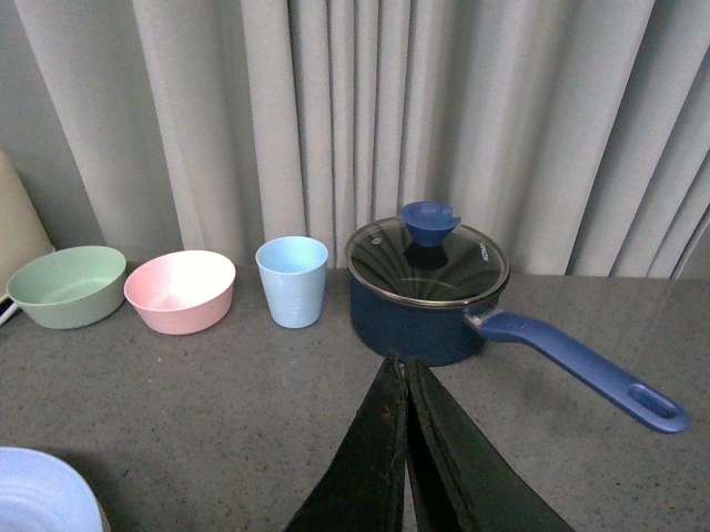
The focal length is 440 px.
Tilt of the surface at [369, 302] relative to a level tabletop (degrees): 83 degrees
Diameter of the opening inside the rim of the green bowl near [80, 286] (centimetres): 11.0 cm
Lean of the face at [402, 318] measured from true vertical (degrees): 5 degrees
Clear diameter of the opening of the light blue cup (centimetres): 8.2 cm
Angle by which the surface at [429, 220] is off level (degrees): 5 degrees
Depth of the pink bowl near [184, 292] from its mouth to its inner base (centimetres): 4.4 cm
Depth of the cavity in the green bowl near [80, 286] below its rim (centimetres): 4.0 cm
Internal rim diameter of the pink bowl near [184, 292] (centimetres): 11.7 cm
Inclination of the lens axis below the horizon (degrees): 31 degrees
